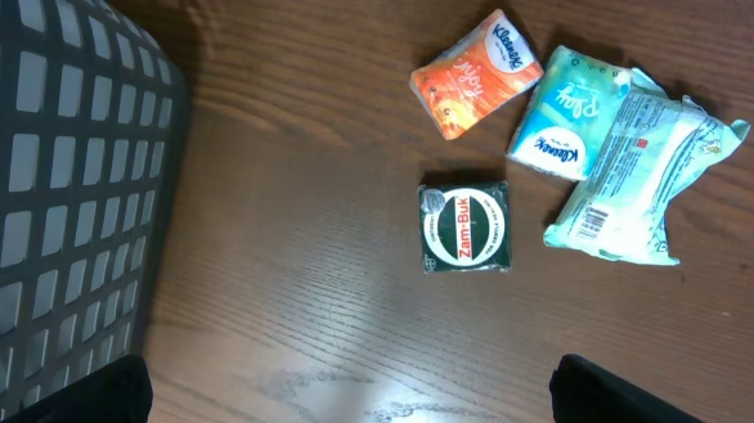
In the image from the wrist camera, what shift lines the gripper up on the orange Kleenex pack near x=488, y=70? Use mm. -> 91 mm right and 48 mm up
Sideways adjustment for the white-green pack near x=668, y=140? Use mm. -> 196 mm right
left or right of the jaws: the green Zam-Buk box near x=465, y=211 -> Right
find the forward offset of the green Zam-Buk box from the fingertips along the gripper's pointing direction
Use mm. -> ~199 mm
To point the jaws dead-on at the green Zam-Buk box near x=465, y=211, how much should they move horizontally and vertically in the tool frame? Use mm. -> 82 mm right and 44 mm down
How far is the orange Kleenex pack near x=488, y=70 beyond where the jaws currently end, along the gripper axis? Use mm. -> ~216 mm
